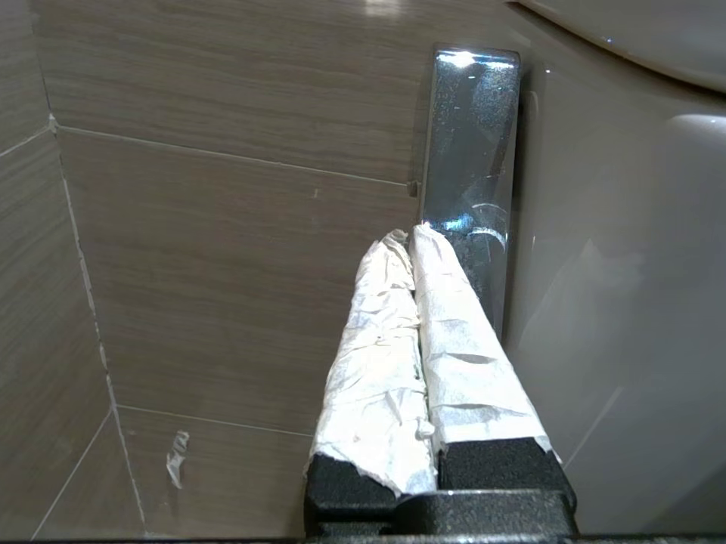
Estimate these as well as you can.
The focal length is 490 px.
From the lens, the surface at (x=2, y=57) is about 34.3 centimetres away.
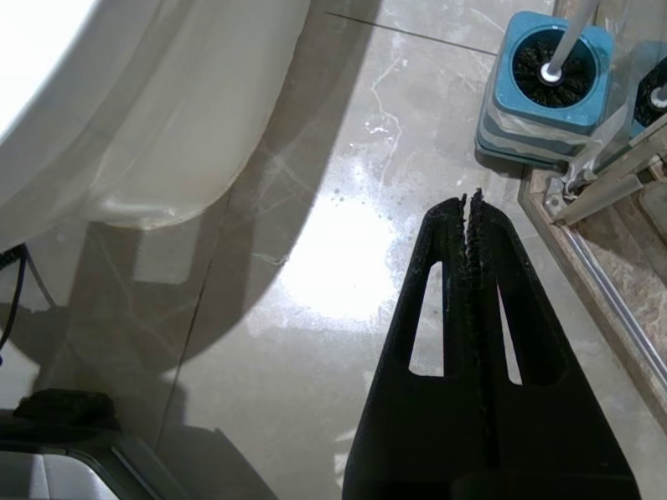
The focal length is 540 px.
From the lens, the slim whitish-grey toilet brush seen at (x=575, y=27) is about 40.5 centimetres away.
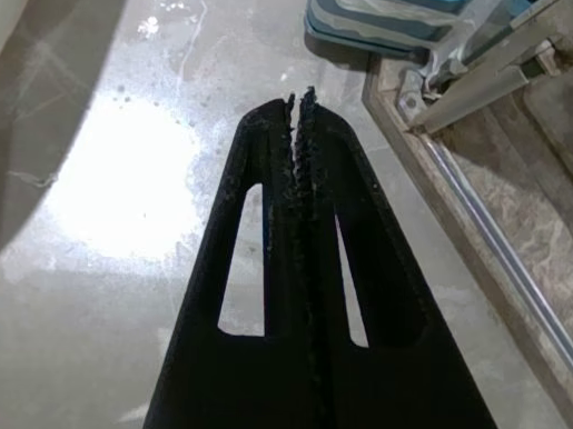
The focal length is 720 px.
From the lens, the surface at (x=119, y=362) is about 61.5 centimetres away.
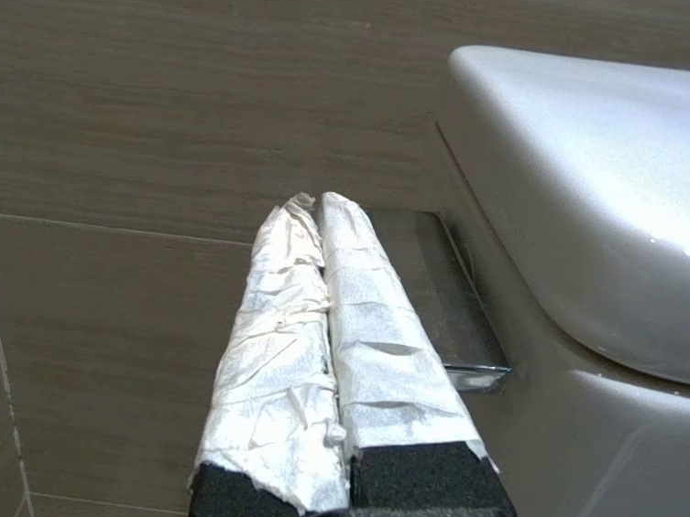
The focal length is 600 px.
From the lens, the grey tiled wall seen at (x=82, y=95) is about 38.7 centimetres away.
